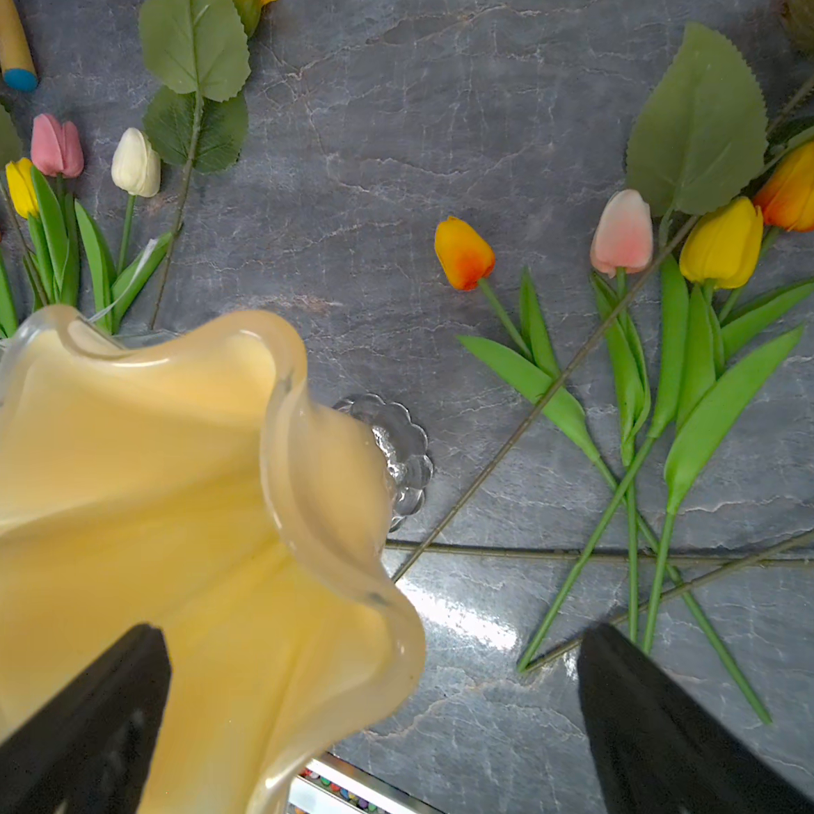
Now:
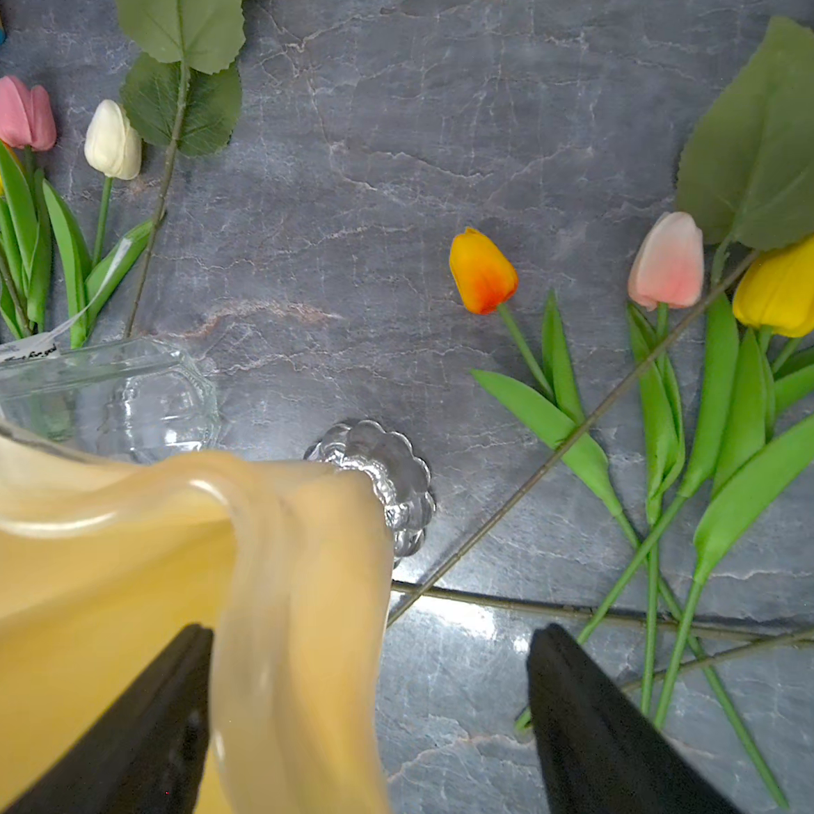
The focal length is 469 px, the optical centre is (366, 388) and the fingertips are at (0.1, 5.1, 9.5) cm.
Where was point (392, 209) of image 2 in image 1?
[383, 206]
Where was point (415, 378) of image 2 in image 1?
[409, 353]
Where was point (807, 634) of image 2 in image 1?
[770, 553]
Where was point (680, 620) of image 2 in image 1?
[658, 553]
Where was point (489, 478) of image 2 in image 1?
[480, 438]
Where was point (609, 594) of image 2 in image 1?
[593, 534]
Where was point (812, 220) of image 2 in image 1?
[736, 186]
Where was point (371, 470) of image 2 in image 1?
[374, 431]
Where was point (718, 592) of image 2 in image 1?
[691, 525]
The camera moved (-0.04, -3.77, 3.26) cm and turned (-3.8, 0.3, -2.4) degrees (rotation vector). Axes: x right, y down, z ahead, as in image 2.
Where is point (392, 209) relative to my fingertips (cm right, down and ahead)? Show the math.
Same point in image 1: (383, 206)
Lens distortion: small, but non-square pixels can throw off triangulation
Estimated depth ≈ 29.6 cm
Right of the camera ≈ 1.6 cm
Down from the camera ≈ -10.6 cm
Offset = (right, down, depth) − fingertips = (1.6, -10.6, 29.6) − (0.1, 5.1, 9.5) = (1.5, -15.7, 20.1) cm
Between the fingers? no
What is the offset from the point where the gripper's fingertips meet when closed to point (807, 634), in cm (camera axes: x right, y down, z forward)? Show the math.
Same point in image 1: (770, 553)
Lens distortion: small
Without the rotation = (770, 553) rotated by (3.8, -0.3, 2.4) degrees = (751, 534)
Disparity in y = 534 − 634 = -100 px
Pixels from centre = 534 − 388 = 146 px
Depth = (focal length × move down − pixels from centre × move ahead) ÷ disparity = (469 × (-3.77) − 146 × 3.26) ÷ (-100) = (-1768.13 − 475.96) ÷ (-100) = -2244.09 ÷ (-100) = 22.4 cm
Right of the camera ≈ 21.1 cm
Down from the camera ≈ 11.1 cm
Offset = (right, down, depth) − fingertips = (21.1, 11.1, 22.4) − (0.1, 5.1, 9.5) = (21.0, 6.0, 12.9) cm
Between the fingers? no
